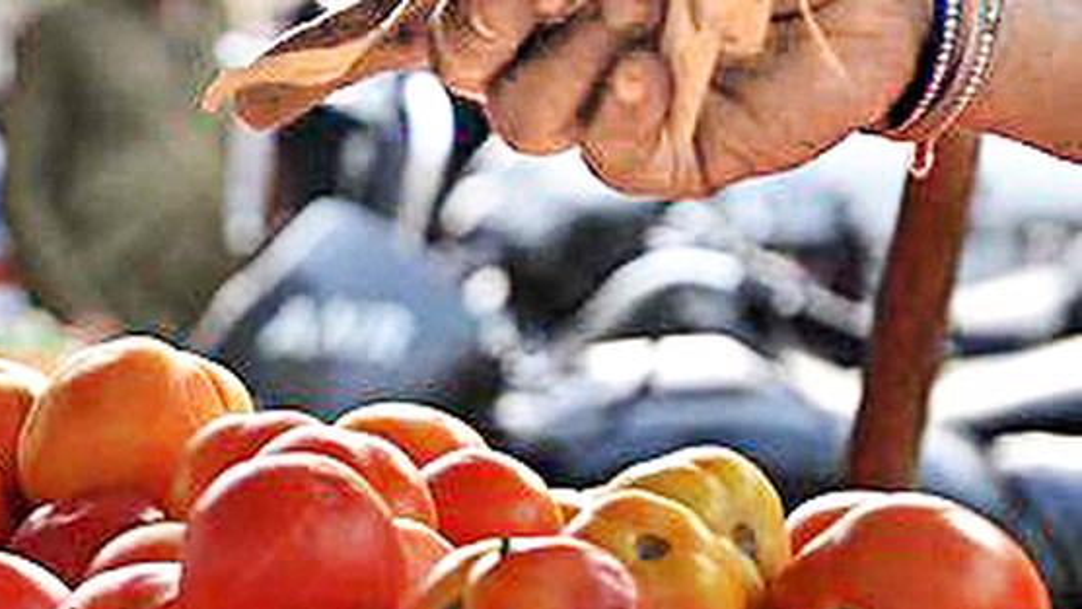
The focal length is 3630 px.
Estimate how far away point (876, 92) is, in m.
1.31
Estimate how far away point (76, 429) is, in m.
1.32
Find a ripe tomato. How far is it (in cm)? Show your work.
Location: (366, 465)
Opposite edges: (290, 430), (432, 501)
Apparent size = sqrt((432 - 290)^2 + (501 - 430)^2) = 159 px
True size: about 5.5 cm
Depth = focal length * true size / apparent size = 3630 * 5.5 / 159 = 125.6 cm
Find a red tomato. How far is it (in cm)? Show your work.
Location: (80, 530)
Opposite edges: (14, 551), (152, 502)
Apparent size = sqrt((152 - 14)^2 + (551 - 502)^2) = 146 px
True size: about 5.2 cm
Depth = focal length * true size / apparent size = 3630 * 5.2 / 146 = 129.3 cm
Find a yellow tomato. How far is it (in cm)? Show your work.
Location: (721, 501)
Opposite edges: (650, 460), (789, 541)
Apparent size = sqrt((789 - 650)^2 + (541 - 460)^2) = 161 px
True size: about 5.7 cm
Depth = focal length * true size / apparent size = 3630 * 5.7 / 161 = 128.5 cm
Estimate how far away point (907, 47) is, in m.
1.30
